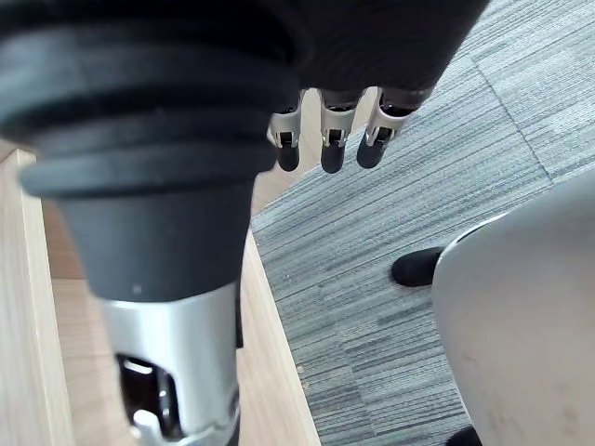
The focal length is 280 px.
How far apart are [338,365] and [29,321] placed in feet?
1.644

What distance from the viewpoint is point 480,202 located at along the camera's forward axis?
1.664 ft

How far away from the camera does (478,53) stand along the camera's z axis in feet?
1.767

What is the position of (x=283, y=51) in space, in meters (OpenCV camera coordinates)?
(-0.001, -0.033, 0.049)

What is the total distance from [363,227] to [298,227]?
146mm

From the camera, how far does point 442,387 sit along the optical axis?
0.492m

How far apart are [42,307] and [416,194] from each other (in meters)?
0.581

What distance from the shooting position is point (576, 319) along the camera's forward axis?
0.376 feet

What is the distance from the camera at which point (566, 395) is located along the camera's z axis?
119 mm

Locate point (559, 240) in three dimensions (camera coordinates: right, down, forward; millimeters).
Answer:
(119, 2, 122)

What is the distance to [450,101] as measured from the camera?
1.799 feet

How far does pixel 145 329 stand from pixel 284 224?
24.21 inches

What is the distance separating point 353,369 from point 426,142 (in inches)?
18.76

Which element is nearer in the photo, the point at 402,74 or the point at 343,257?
the point at 402,74

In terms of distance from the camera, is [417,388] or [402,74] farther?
[417,388]

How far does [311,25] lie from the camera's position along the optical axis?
4.8cm

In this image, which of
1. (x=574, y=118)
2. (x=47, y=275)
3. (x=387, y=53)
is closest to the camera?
(x=387, y=53)

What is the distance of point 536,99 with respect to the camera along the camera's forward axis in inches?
19.33

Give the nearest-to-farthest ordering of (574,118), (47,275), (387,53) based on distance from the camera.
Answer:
(387,53), (47,275), (574,118)

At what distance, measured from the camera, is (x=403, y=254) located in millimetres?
547

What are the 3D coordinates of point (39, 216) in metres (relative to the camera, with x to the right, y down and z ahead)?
(-0.252, -0.018, 0.277)

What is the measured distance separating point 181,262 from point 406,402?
603 millimetres

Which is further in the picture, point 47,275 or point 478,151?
point 478,151
